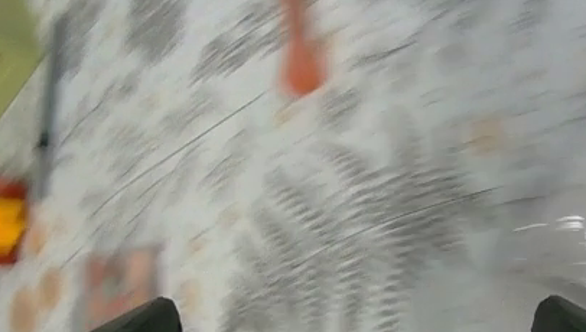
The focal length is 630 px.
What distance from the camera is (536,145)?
0.226 m

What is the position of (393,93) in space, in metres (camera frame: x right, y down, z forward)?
(0.044, -0.031, 0.273)

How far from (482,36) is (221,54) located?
15.4cm

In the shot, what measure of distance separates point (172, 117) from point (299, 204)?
0.113 meters

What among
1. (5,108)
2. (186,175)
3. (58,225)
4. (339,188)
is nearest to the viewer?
(339,188)

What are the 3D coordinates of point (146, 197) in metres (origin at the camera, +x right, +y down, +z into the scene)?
(-0.085, 0.019, 0.377)

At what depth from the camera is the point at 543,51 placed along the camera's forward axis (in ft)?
0.758

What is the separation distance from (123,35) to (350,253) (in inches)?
8.95

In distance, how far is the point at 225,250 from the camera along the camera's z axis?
12.86 inches

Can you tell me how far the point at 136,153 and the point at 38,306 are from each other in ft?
0.466

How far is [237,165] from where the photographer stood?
331mm

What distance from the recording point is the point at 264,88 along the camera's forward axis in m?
0.326

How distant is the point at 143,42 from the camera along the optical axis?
0.401 m

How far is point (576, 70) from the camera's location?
0.726 feet

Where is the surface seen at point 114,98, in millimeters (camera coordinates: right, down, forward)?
(-111, -41, 414)

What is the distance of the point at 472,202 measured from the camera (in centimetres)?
24.0

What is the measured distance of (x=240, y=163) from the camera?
33.0 centimetres

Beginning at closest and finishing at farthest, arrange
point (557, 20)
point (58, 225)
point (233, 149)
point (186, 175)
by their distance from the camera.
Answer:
point (557, 20), point (233, 149), point (186, 175), point (58, 225)

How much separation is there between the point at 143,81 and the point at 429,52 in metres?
0.197

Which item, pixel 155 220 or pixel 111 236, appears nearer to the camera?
pixel 155 220

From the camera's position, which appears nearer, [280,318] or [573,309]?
[573,309]

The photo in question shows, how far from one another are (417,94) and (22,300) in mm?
335

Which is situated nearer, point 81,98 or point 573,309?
point 573,309
